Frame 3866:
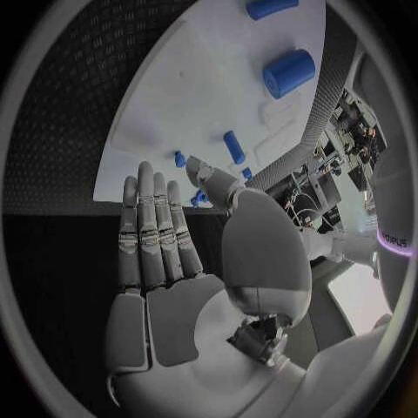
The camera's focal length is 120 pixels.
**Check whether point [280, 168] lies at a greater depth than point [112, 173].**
Yes

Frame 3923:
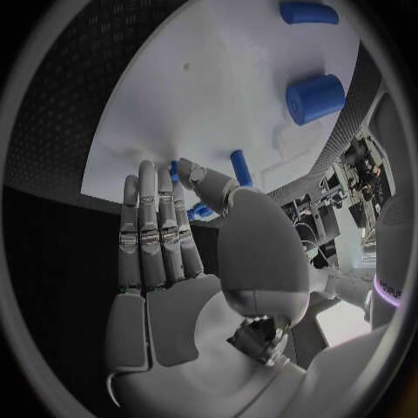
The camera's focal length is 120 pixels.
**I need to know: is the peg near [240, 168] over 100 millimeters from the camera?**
Yes

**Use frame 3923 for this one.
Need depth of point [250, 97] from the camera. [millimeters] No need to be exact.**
84

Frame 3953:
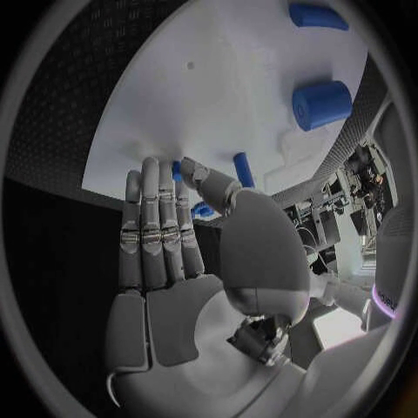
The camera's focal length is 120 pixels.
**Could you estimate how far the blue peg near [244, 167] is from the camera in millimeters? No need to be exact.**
125

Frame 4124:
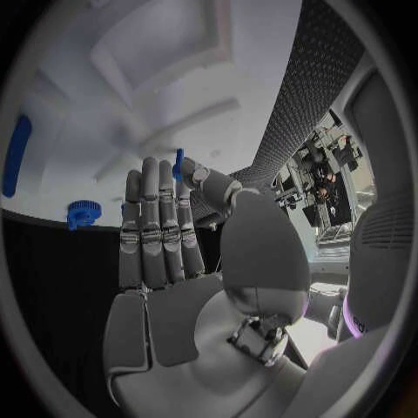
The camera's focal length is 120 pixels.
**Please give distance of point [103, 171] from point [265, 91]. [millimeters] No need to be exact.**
188

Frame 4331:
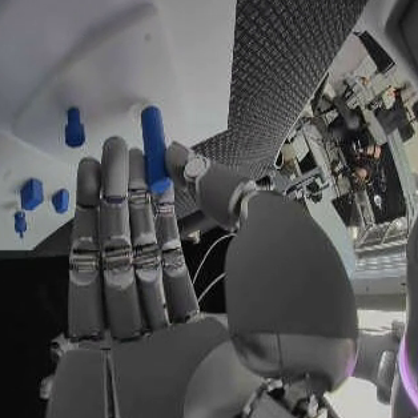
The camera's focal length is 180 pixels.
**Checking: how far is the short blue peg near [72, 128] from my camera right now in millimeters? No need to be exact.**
85

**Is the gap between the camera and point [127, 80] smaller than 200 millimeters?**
Yes

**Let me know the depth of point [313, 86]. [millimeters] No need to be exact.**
212

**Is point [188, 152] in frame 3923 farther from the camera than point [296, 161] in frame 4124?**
No

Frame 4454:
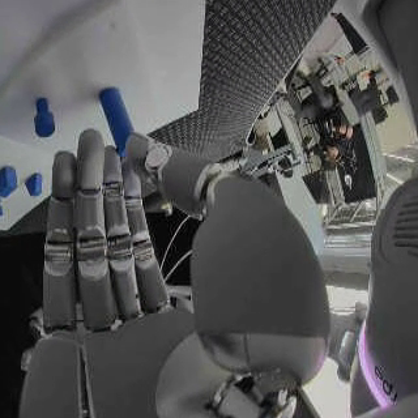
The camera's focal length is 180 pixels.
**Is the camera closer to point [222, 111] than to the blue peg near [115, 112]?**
No

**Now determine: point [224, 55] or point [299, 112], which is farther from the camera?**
point [299, 112]

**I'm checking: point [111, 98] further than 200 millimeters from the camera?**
No

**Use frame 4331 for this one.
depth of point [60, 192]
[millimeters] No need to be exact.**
148

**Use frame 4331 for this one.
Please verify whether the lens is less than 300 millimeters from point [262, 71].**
Yes

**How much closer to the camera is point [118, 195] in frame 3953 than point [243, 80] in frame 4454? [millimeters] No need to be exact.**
38

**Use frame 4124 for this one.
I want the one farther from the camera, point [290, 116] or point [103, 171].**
point [290, 116]

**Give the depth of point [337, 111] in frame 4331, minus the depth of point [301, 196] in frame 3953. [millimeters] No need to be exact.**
1138

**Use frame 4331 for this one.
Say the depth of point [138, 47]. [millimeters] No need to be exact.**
84

